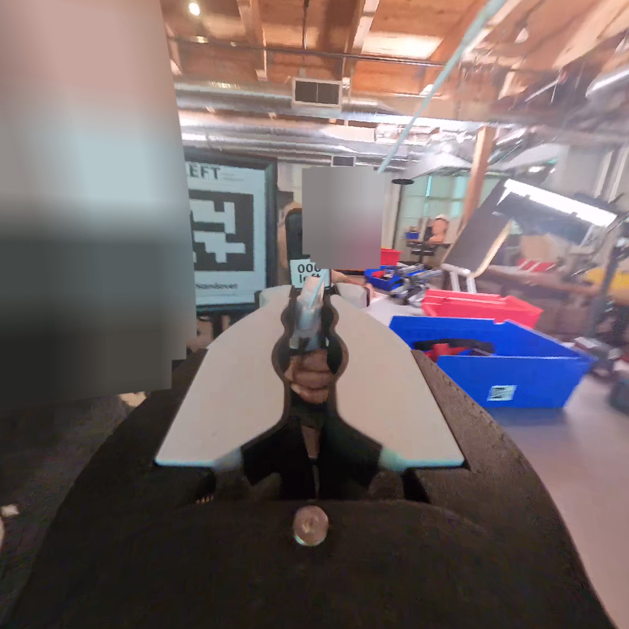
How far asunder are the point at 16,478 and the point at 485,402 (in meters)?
0.59

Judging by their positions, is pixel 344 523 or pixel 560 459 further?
pixel 560 459

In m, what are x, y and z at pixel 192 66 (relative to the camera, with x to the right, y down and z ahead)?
(-1.710, -3.445, 4.215)

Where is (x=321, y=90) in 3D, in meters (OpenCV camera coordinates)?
(0.088, -3.013, 4.100)

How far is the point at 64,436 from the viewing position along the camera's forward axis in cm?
23.5

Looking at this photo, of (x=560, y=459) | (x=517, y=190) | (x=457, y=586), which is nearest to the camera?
(x=457, y=586)

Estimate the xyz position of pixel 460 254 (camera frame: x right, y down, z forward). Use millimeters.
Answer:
(656, -270, 1368)

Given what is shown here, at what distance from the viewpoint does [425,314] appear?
3.776 feet

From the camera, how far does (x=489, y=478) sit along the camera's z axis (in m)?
0.06

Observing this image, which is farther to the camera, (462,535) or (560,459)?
(560,459)

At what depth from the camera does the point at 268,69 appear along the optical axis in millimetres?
4373

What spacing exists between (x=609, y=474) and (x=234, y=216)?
703 millimetres

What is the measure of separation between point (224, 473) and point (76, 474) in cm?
25.2

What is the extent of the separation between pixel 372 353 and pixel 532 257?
135.62 inches

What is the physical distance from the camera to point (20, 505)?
0.19m

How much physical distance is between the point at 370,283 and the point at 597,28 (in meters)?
4.20

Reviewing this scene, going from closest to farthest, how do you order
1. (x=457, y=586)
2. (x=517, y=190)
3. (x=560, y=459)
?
(x=457, y=586) < (x=560, y=459) < (x=517, y=190)

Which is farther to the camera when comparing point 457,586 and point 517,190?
point 517,190

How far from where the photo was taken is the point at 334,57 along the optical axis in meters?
3.96

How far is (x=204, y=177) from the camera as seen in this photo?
0.55m

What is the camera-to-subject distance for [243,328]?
10.4 centimetres

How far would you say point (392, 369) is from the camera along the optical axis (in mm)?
88
